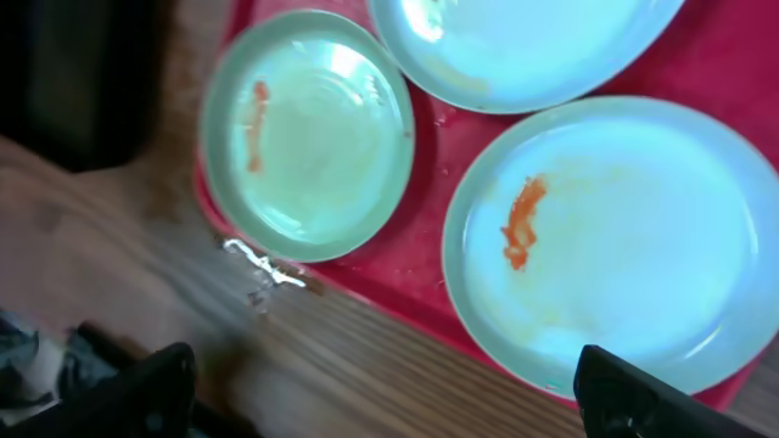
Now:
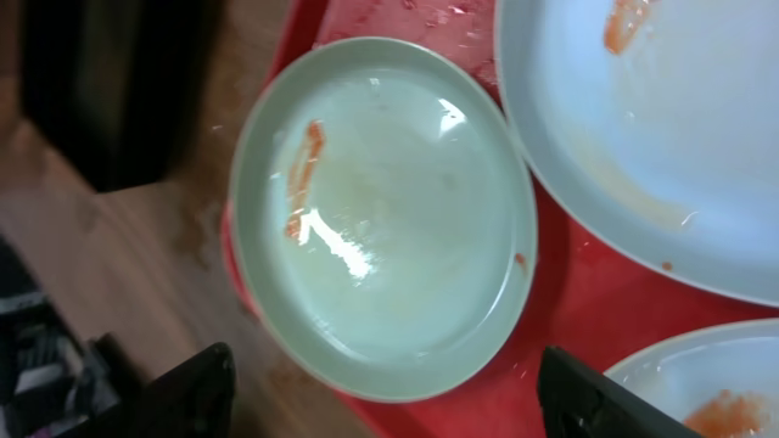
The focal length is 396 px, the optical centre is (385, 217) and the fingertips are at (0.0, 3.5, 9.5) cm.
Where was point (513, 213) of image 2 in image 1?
[399, 107]
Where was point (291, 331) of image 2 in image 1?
[262, 237]
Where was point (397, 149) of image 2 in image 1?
[321, 86]
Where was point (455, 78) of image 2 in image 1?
[352, 29]
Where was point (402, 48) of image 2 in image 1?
[314, 15]
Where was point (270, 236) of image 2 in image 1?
[235, 174]
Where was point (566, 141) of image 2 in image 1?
[421, 55]
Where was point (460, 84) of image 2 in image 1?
[355, 33]
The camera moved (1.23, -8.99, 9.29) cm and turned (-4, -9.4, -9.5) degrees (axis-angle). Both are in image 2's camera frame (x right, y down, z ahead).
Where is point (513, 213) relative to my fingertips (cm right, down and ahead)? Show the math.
Same point in image 1: (399, 107)
Lens distortion: small
With the camera's turn undone = (399, 107) rotated by (4, 9.4, 9.5) degrees = (487, 83)
Shift in y = 83 − 213 = -130 px
Pixels from centre = 83 − 217 = -134 px
Depth = (focal length × move down − pixels from centre × move ahead) / shift = (396 × (-8.99) − (-134) × 9.29) / (-130) = (-3560.04 − (-1244.86)) / (-130) = -2315.18 / (-130) = 17.8 cm
Right of the camera = (x − centre x) × depth / focal length = (513 − 385) × 17.8 / 396 = 5.8 cm
Down from the camera = (y − centre y) × depth / focal length = (213 − 217) × 17.8 / 396 = -0.2 cm
From the fingertips = (right, down, depth) − fingertips = (5.8, -0.2, 17.8) − (0.0, 3.5, 9.5) = (5.8, -3.7, 8.3) cm
If I closed now, would that point be between the fingertips? no
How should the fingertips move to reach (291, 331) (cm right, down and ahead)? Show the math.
Same point in image 1: (262, 237)
Lens distortion: small
With the camera's turn undone = (262, 237) rotated by (4, 9.4, 9.5) degrees = (331, 195)
Shift in y = 195 − 331 = -136 px
Pixels from centre = 195 − 217 = -22 px
Depth = (focal length × move down − pixels from centre × move ahead) / shift = (396 × (-8.99) − (-22) × 9.29) / (-136) = (-3560.04 − (-204.38)) / (-136) = -3355.66 / (-136) = 24.7 cm
Right of the camera = (x − centre x) × depth / focal length = (291 − 385) × 24.7 / 396 = -5.9 cm
Down from the camera = (y − centre y) × depth / focal length = (331 − 217) × 24.7 / 396 = 7.1 cm
From the fingertips = (right, down, depth) − fingertips = (-5.9, 7.1, 24.7) − (0.0, 3.5, 9.5) = (-5.9, 3.6, 15.2) cm
If I closed now, would that point be between the fingertips? no
